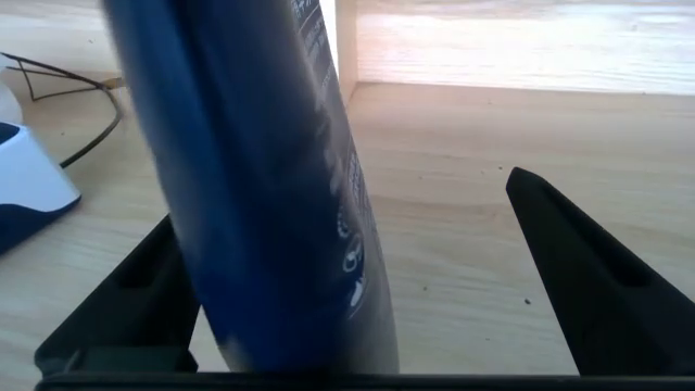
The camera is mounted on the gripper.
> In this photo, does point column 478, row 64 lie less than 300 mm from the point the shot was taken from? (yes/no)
no
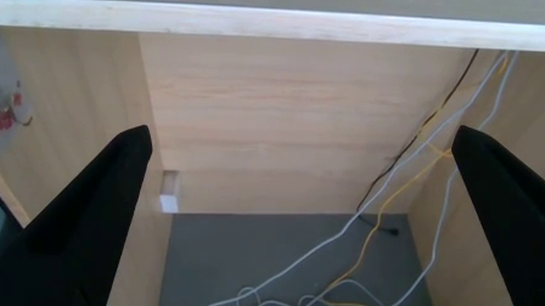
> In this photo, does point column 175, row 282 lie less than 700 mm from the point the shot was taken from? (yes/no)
no
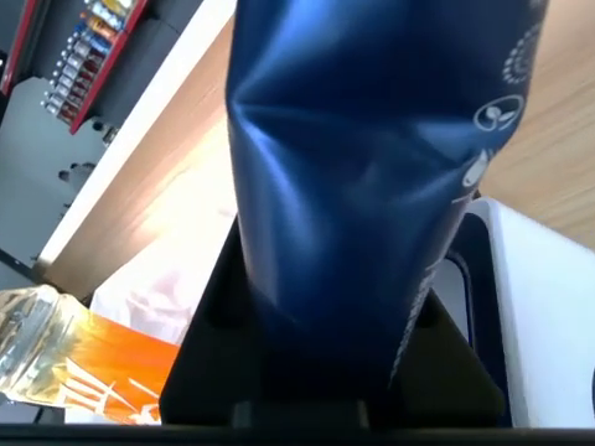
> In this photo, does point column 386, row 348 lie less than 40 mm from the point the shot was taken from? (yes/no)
no
